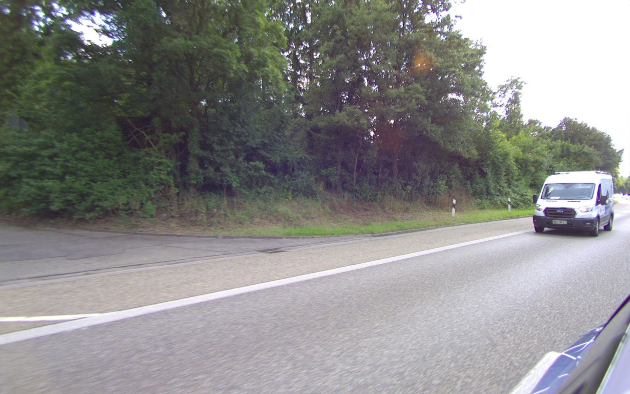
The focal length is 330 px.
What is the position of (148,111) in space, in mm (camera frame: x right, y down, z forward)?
(-5286, -2564, 10622)

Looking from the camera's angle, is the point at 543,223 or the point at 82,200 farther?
the point at 543,223

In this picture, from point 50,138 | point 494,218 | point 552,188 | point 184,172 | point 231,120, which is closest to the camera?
point 50,138

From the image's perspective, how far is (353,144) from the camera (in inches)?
665

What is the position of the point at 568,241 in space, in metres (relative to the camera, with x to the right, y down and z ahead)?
(8.17, 1.48, 10.34)

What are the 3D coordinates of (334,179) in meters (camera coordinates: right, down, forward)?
(1.21, -0.66, 16.66)

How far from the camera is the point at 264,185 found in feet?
45.1

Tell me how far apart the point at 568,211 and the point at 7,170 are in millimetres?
18598

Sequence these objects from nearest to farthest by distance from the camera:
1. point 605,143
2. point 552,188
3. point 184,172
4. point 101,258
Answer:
point 101,258 < point 184,172 < point 552,188 < point 605,143

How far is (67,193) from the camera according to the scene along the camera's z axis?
30.3 ft

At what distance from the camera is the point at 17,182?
946 cm

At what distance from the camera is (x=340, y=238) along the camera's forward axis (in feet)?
35.1

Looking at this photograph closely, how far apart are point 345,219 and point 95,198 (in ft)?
29.2

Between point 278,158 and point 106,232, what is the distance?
676cm

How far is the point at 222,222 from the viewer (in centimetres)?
1094

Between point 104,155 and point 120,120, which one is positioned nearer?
point 104,155

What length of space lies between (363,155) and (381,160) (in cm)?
103

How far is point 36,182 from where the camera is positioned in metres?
9.12

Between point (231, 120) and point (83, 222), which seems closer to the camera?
point (83, 222)

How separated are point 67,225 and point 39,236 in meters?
1.04

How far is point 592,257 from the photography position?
786 centimetres

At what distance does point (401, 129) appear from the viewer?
18174mm

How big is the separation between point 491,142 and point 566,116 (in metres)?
57.1
